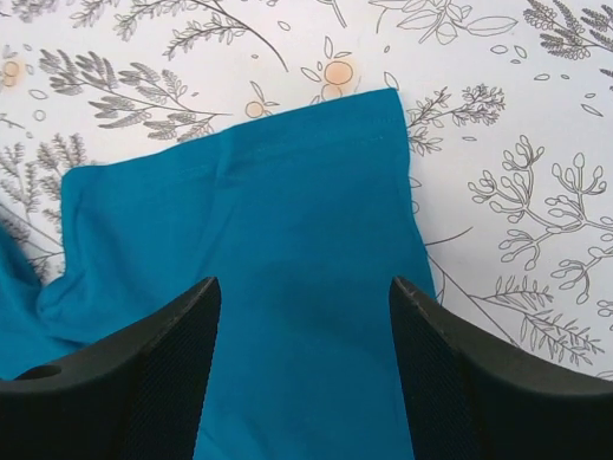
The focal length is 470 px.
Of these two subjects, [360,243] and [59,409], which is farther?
[360,243]

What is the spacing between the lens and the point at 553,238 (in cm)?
19.0

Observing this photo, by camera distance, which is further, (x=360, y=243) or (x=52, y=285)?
(x=52, y=285)

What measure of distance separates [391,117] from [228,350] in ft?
0.421

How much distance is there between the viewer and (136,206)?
226 millimetres

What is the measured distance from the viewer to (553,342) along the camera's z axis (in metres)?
0.188

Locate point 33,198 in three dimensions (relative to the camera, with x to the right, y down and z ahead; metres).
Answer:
(-0.142, -0.017, 0.240)

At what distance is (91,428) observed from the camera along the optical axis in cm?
6.2

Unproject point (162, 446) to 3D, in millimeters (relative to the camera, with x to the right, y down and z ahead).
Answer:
(-28, 42, 90)

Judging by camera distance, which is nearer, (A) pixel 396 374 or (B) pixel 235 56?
(A) pixel 396 374

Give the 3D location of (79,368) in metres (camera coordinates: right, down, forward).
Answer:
(-0.038, 0.023, 0.077)

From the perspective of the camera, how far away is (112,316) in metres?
0.225

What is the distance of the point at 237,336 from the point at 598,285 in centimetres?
15.4

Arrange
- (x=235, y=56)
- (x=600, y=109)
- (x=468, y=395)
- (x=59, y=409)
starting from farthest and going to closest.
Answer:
(x=235, y=56) → (x=600, y=109) → (x=468, y=395) → (x=59, y=409)

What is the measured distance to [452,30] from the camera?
20.1cm

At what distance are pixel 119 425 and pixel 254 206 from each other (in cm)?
14.9

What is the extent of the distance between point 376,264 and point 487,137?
72 millimetres

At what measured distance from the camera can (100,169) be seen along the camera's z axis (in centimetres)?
23.0

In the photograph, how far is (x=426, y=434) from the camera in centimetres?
10.2

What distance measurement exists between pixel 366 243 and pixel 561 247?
0.262 ft

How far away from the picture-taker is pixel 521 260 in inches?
7.55

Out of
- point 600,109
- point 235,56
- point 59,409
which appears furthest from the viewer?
point 235,56

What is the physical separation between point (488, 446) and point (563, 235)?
5.86 inches
